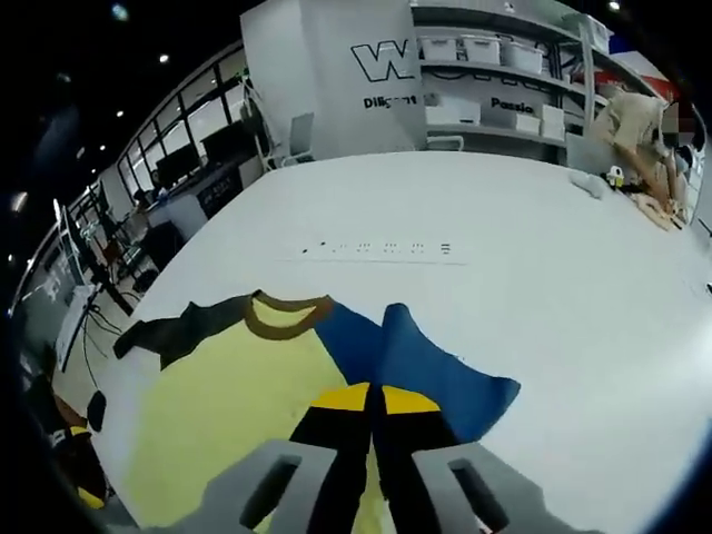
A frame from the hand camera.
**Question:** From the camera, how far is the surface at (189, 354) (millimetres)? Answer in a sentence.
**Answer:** The surface at (189, 354) lies at roughly 179 mm from the camera.

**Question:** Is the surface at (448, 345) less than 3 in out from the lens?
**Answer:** No

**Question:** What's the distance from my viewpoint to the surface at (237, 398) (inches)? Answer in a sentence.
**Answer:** From where the picture was taken, the surface at (237, 398) is about 5.6 in away.

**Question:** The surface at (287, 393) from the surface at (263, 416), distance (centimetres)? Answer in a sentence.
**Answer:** The distance of the surface at (287, 393) from the surface at (263, 416) is about 2.7 cm.

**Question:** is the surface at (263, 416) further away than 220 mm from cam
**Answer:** No

